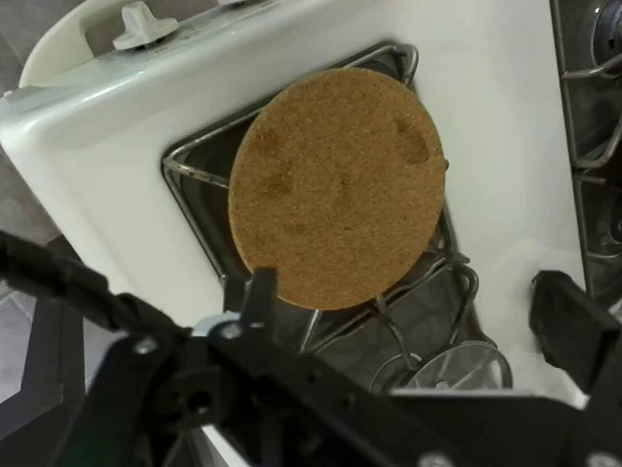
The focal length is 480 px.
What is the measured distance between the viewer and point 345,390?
0.287 feet

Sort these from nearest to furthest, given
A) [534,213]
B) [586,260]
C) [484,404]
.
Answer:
[484,404] → [534,213] → [586,260]

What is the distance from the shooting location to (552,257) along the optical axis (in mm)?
543

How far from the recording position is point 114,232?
33.2cm

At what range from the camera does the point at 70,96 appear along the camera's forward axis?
0.313 m

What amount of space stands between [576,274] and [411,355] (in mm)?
247

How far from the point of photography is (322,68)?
36.3cm

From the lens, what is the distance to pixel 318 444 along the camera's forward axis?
0.270 ft

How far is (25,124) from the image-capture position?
11.81 inches

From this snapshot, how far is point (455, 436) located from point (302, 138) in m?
0.266

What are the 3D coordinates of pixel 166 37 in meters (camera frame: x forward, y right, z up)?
(0.366, -0.111, 0.150)

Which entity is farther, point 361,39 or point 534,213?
point 534,213

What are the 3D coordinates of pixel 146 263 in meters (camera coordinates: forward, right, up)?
(0.347, -0.120, -0.022)

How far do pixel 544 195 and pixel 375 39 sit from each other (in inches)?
10.44

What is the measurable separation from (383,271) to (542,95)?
0.251 m

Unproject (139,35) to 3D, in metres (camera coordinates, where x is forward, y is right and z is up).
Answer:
(0.351, -0.126, 0.145)

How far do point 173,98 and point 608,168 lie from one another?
465 millimetres

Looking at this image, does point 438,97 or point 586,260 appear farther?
point 586,260

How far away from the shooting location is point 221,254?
14.42 inches

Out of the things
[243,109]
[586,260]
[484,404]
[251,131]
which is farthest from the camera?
[586,260]

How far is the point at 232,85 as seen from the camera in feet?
1.112

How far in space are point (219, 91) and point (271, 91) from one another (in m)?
0.039

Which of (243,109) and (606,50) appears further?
(606,50)
